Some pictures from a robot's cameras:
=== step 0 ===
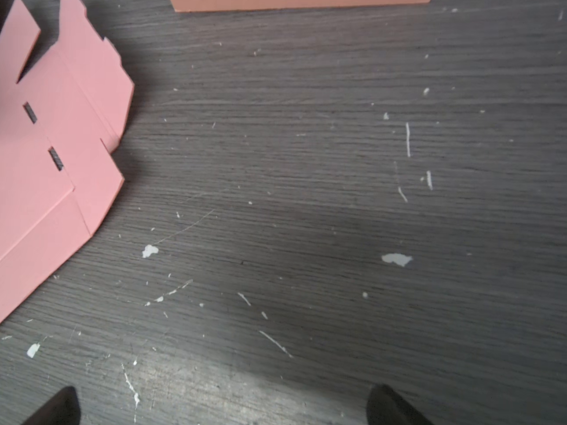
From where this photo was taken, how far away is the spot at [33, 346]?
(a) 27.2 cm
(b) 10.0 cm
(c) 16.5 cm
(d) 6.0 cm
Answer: c
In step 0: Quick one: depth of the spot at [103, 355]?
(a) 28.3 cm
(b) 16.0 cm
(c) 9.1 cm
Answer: b
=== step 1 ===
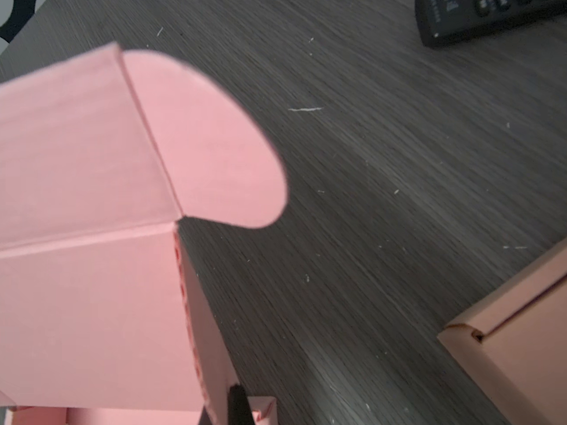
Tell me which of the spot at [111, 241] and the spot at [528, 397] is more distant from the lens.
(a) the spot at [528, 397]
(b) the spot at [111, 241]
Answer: a
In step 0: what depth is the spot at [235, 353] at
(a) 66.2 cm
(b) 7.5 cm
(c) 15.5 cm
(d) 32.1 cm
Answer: c
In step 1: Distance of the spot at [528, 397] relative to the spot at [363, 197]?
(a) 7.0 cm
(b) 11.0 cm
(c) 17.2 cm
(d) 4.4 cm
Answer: b
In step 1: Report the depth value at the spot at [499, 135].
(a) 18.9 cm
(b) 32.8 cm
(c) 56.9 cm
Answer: a
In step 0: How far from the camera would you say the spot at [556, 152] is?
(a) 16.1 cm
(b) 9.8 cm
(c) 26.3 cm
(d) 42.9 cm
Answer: a
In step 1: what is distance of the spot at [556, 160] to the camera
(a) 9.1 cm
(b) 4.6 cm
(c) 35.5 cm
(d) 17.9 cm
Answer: d
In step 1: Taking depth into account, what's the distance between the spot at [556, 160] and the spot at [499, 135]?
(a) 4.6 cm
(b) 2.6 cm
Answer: b
